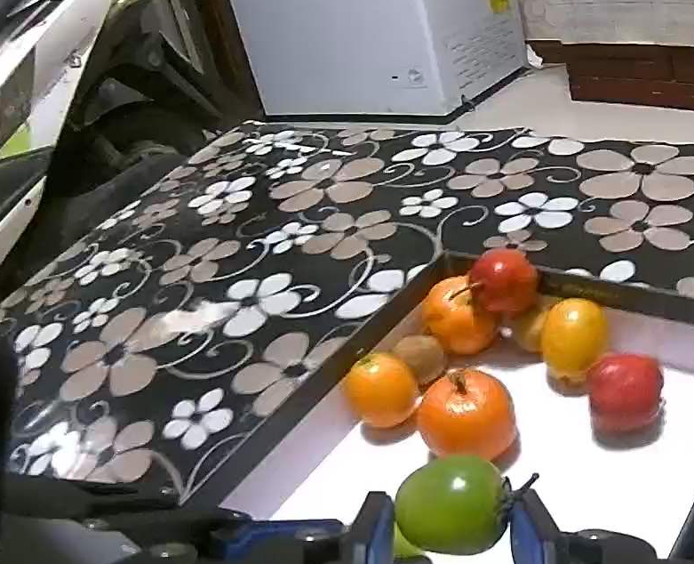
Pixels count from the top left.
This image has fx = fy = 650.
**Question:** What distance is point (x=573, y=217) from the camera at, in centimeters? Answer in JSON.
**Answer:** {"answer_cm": 42.8}

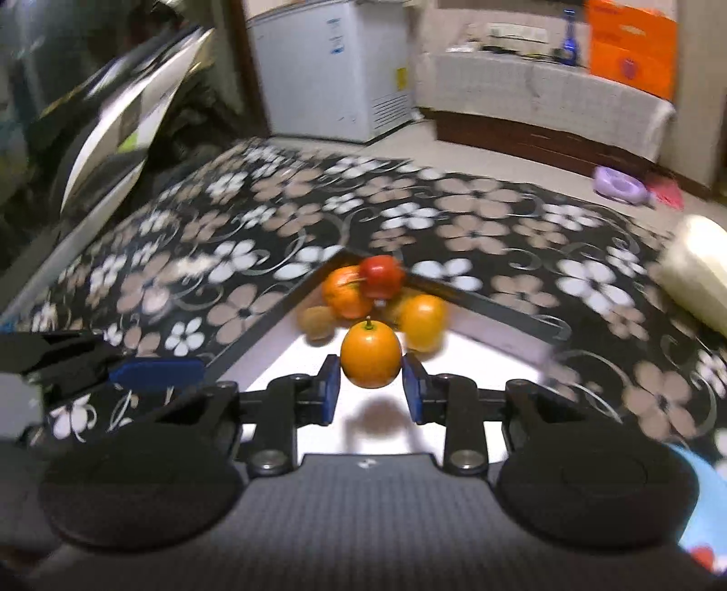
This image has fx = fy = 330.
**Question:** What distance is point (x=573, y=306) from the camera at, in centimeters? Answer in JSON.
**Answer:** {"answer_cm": 24.7}

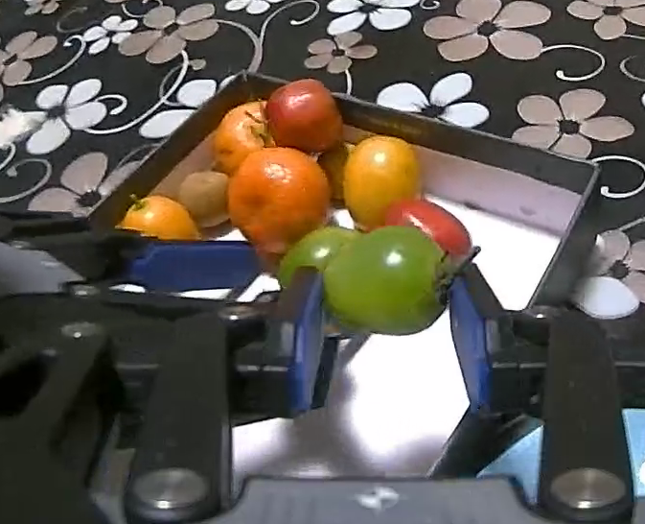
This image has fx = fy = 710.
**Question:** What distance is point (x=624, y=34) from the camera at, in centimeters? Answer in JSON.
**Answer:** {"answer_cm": 34.4}

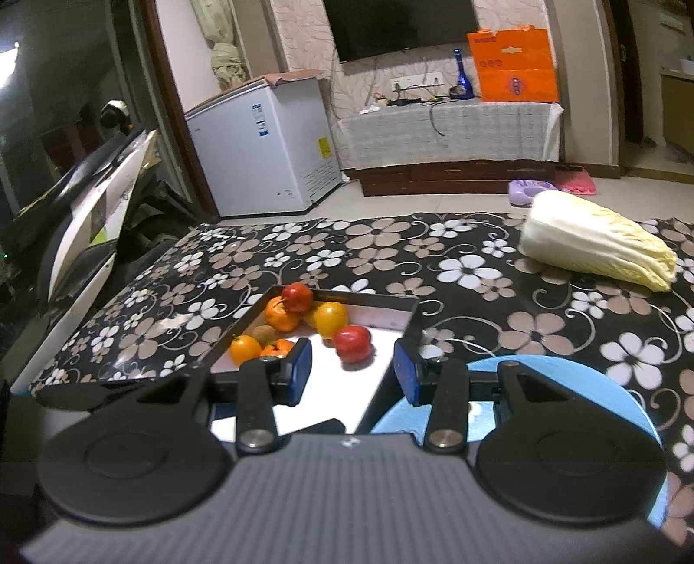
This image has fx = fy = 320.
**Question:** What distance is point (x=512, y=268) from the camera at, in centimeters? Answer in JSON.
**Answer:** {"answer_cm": 35.3}

